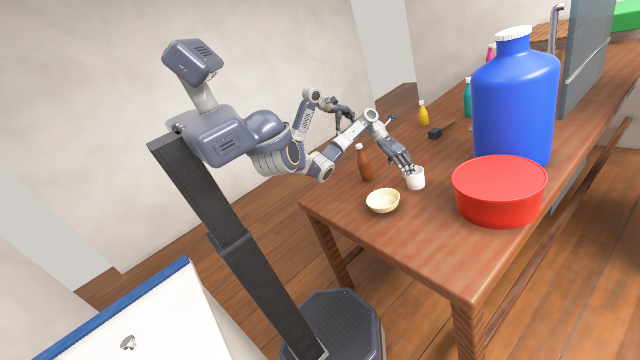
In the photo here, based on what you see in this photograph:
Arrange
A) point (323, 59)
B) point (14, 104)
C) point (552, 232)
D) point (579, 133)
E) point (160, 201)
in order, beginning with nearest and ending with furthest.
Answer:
point (579, 133)
point (552, 232)
point (14, 104)
point (160, 201)
point (323, 59)

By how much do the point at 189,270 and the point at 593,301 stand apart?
183.1 centimetres

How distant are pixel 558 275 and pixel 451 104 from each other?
3.729 ft

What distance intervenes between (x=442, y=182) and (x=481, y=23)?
2410 millimetres

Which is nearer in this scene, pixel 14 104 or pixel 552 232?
pixel 552 232

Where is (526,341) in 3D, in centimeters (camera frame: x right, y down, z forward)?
(95.5, 74.7, 123.0)

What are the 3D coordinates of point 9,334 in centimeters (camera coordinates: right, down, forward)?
(-149.1, 74.2, 127.7)

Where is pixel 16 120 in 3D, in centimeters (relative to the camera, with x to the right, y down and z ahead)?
(-245.6, -48.1, 215.2)

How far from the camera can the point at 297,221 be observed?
8.489 ft

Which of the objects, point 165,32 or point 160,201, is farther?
point 160,201

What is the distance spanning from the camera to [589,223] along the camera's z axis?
159.5 cm

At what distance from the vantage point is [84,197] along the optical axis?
2.52 metres

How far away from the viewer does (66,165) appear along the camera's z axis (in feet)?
7.84

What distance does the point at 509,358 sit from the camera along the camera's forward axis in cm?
120.0

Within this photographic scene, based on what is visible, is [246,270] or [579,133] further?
[579,133]

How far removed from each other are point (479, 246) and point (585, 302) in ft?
3.19

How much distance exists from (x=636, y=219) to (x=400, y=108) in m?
2.97

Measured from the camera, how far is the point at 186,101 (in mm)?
2818

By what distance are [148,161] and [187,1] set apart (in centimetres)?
164.0

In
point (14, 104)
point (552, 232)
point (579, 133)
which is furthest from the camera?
point (14, 104)

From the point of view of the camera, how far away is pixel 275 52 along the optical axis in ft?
10.65

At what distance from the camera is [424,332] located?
1404 mm

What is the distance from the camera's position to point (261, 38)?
3.11 meters
